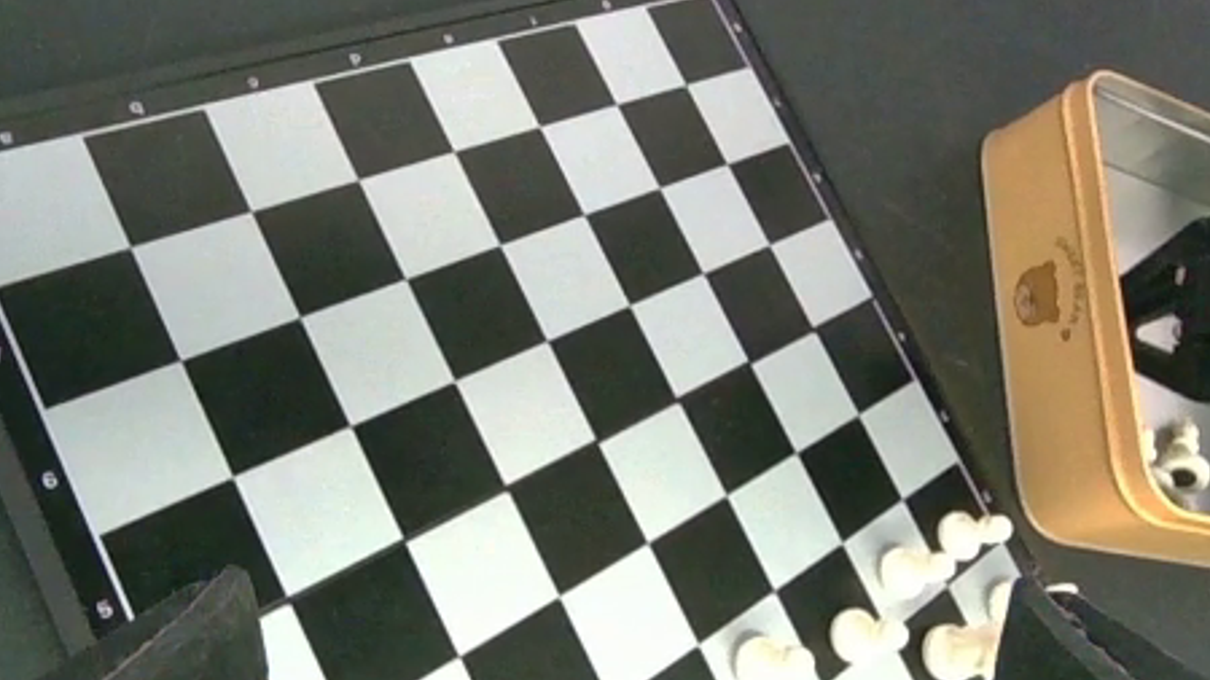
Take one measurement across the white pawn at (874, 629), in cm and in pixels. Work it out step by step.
Physical span ~ 2.3 cm
Edges: (831, 642), (903, 621)
Apparent span = sqrt((903 - 831)**2 + (642 - 621)**2) = 75 px
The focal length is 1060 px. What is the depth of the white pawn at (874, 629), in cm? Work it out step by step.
Distance from the camera = focal length * physical span / apparent span = 1060 * 2.3 / 75 = 32.5 cm
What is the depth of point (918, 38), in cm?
46.5
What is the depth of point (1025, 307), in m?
0.41
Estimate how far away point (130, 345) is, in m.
0.25
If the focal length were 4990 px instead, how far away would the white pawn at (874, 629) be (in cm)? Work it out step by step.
Distance from the camera = focal length * physical span / apparent span = 4990 * 2.3 / 75 = 153.0 cm
